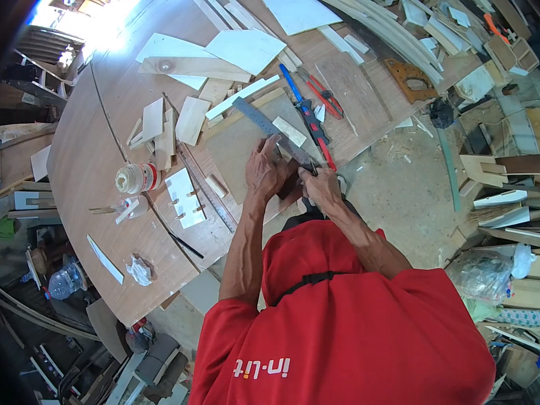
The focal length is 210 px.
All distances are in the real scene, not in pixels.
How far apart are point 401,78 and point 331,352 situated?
584mm

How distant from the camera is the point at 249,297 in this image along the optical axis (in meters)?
0.36

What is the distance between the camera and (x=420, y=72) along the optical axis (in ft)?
1.18

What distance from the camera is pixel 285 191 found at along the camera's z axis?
47.2cm

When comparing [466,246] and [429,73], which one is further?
[466,246]

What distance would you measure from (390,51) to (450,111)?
3.621 feet

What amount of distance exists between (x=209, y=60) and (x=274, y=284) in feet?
1.95

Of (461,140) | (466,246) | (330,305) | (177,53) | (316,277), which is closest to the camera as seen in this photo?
(330,305)

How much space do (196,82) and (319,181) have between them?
0.44 m

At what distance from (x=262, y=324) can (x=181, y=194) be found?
0.43 metres

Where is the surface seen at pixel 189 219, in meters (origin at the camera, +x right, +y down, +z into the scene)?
(-0.232, 0.048, 0.568)

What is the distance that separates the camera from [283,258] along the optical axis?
1.511 feet

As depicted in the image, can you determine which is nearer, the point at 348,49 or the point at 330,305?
the point at 330,305

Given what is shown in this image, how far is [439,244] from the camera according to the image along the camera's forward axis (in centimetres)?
118.1

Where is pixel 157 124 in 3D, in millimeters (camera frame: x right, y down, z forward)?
(-337, -232, 521)

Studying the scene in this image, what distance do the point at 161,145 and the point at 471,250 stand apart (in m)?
2.14

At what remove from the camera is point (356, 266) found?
1.209 ft

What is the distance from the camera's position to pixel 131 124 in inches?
22.07

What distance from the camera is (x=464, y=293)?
3.077ft

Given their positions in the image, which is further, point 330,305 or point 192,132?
point 192,132

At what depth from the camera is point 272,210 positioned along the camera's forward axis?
0.53 metres

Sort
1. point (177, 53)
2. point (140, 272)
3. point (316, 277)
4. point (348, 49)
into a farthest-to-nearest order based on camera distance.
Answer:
point (140, 272) > point (177, 53) > point (348, 49) > point (316, 277)

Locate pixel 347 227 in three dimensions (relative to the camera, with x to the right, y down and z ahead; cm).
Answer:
(14.7, 4.7, 37.7)
